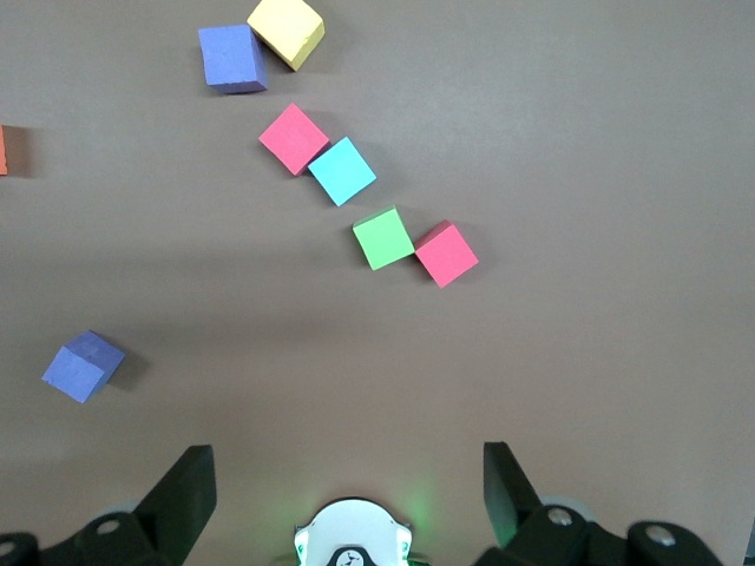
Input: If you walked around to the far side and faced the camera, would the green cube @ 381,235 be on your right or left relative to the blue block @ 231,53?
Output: Left
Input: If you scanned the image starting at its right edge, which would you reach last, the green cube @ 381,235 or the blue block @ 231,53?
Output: The blue block
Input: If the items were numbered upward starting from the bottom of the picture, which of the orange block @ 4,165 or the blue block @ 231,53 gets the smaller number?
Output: The orange block
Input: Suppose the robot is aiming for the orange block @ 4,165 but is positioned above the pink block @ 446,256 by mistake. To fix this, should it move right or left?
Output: Left
